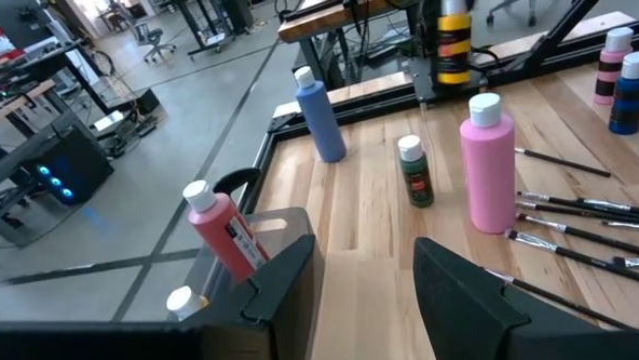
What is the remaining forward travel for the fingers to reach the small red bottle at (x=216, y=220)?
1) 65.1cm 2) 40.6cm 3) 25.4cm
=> 3) 25.4cm
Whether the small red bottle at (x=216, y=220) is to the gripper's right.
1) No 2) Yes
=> 1) No
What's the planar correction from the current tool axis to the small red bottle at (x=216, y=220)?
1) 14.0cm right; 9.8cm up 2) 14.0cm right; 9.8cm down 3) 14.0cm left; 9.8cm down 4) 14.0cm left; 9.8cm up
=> 3) 14.0cm left; 9.8cm down
